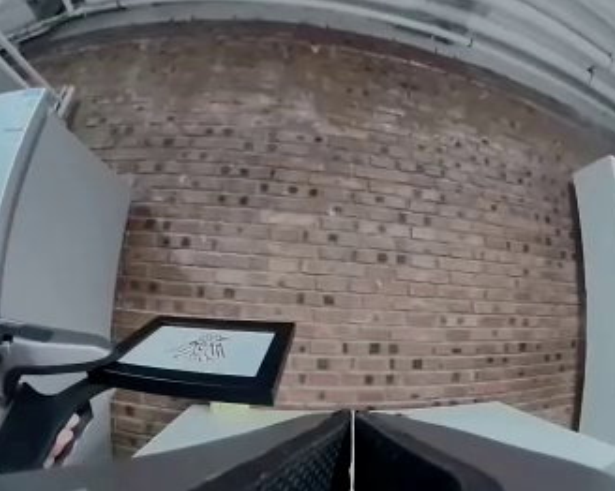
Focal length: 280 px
> what depth is the surface at (94, 310) at
Use m.
0.838 m
> Where along the depth axis is the surface at (300, 201), counting from the camera, in m?
1.124 m
> Depth reading at the surface at (270, 437), in m?
0.081 m
> Under 2 m from the camera, the surface at (471, 385)? Answer yes or no.
yes
> Looking at this photo, what's the depth of the surface at (559, 298), in m?
1.062 m
> what is distance of the surface at (449, 357) to the camera
Use m.
0.997 m
> How far does the surface at (265, 25) lie from the point of view of this shot, in m?
1.345 m
